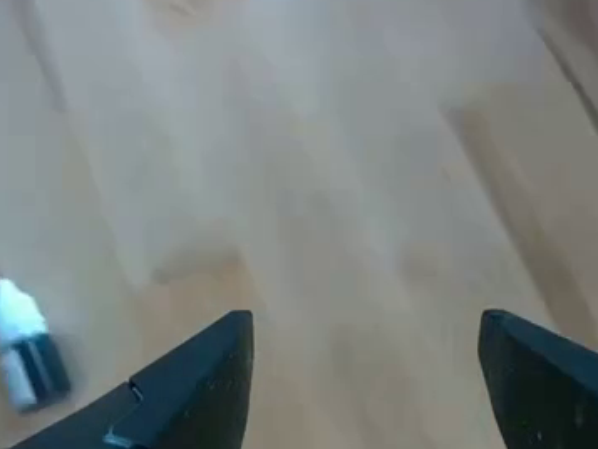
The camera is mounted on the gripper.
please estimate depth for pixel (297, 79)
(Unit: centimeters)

20.8 cm.

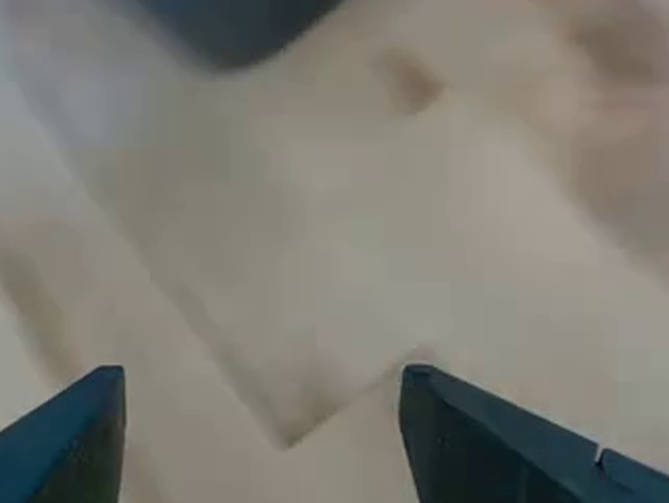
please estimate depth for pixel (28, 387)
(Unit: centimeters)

18.3 cm.

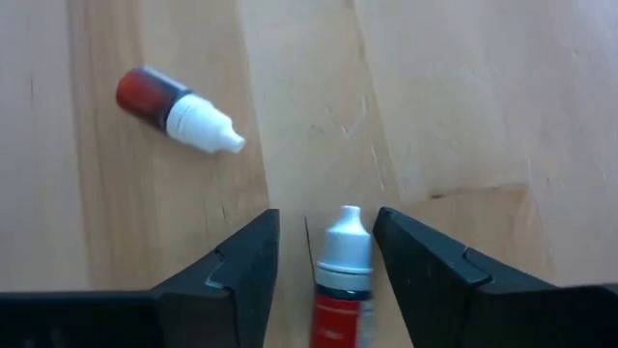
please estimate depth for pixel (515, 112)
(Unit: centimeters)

9.8 cm.

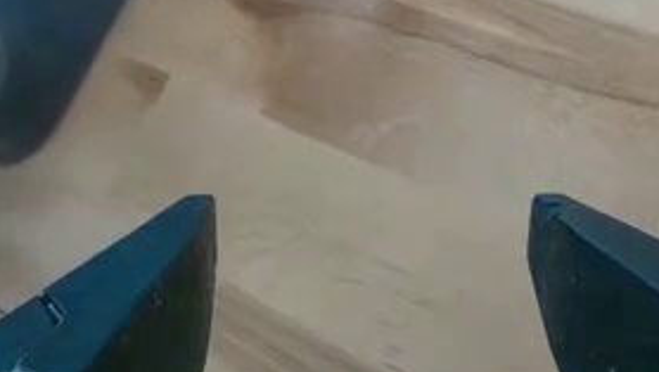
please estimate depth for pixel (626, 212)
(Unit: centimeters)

17.6 cm.

